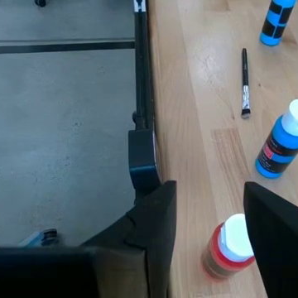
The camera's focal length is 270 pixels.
Compute the distance along the gripper's forward axis from the finger tips to the red bottle at pixel (230,245). [cm] A rough figure will do. Digits only. Answer: 4
Please give the horizontal and the vertical move that line up the jaws with the red bottle at pixel (230,245). [cm] A rough figure will do. Digits only. Positive means right and down. Answer: (1, 6)
